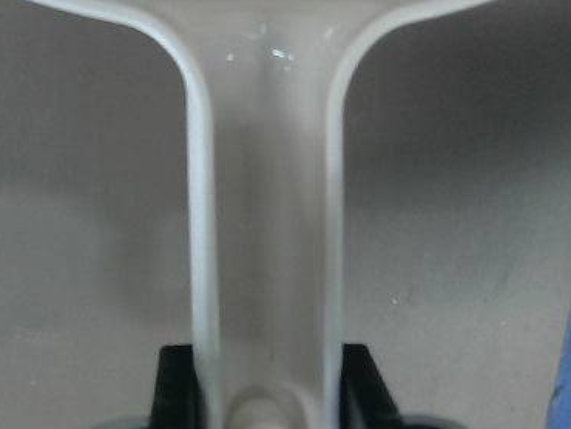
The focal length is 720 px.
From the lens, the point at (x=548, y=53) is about 221 millimeters away.
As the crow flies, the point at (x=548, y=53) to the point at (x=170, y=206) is 121 millimeters.
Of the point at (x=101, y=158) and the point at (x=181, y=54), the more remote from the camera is the point at (x=101, y=158).
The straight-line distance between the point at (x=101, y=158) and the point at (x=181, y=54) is 77 millimeters.
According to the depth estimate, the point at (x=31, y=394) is 232 millimeters from the camera.
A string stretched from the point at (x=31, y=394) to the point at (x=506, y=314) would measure 161 millimeters.
